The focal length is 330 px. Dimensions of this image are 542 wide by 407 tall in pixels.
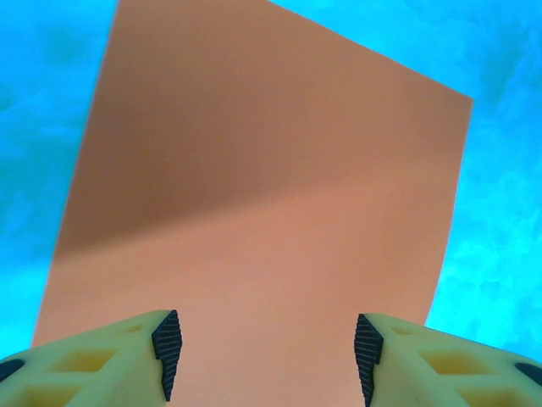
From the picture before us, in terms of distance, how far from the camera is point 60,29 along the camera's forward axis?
12.7cm

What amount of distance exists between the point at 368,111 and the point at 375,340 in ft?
0.427

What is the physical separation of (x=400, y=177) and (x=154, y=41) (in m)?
0.140

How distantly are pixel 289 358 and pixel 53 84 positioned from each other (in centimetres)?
16.0

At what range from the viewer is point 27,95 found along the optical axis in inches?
4.89

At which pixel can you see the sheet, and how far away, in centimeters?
[271,195], 16.0 centimeters

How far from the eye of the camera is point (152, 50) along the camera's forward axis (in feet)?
0.454

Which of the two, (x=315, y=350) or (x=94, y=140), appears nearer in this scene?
(x=94, y=140)

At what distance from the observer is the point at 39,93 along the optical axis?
0.412 feet

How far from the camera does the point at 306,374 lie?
0.561 feet

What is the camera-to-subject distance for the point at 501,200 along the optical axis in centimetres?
21.4

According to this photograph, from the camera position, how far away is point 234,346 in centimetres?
15.7

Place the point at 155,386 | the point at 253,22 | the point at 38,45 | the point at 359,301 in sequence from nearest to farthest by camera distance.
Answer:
the point at 155,386 < the point at 38,45 < the point at 253,22 < the point at 359,301

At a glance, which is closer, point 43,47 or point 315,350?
point 43,47

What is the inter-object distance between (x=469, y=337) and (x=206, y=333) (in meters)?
0.169

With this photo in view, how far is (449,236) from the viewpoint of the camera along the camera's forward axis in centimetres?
20.0

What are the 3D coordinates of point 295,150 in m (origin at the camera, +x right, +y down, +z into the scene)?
(0.015, -0.027, 0.163)

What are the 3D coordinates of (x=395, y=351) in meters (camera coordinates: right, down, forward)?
(0.027, 0.030, 0.068)
